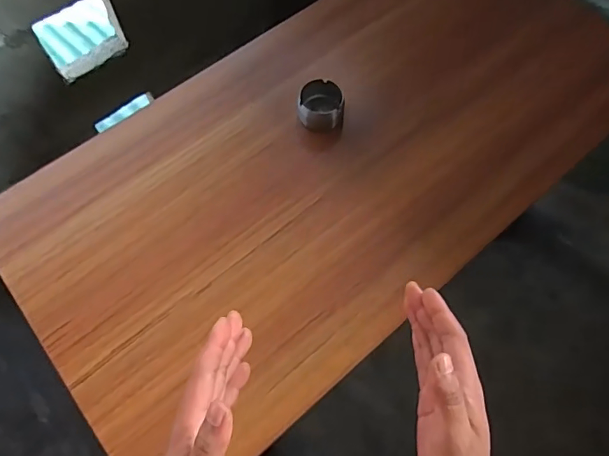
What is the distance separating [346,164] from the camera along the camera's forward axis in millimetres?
839

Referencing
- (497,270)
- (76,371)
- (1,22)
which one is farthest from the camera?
(497,270)

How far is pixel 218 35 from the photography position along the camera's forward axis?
5.252ft

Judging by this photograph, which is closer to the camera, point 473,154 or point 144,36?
point 473,154

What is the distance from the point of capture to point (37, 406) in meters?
1.396

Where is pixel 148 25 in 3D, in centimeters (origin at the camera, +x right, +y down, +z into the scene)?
(-47.1, -61.3, 144.6)

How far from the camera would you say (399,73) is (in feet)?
3.002

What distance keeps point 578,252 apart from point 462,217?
941mm

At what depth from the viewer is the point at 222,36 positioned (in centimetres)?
161.0

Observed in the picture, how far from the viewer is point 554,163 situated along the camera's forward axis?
2.734 ft

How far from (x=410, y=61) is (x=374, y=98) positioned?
115 millimetres

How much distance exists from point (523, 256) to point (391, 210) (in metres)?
0.981

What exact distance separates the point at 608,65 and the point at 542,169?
0.278m

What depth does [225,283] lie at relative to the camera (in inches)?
29.77

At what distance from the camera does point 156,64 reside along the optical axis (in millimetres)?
1542

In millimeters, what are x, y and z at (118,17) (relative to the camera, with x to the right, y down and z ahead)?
(-532, -603, 1366)

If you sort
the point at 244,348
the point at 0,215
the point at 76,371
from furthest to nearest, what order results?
the point at 0,215 > the point at 76,371 > the point at 244,348

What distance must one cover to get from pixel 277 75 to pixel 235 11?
790 millimetres

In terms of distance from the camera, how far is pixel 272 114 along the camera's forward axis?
2.968 feet

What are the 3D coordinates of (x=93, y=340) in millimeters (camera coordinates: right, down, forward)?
(-312, 166, 717)

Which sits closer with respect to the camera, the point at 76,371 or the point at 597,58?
the point at 76,371

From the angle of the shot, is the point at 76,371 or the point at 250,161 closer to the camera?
the point at 76,371

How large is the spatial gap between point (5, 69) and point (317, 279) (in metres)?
1.052
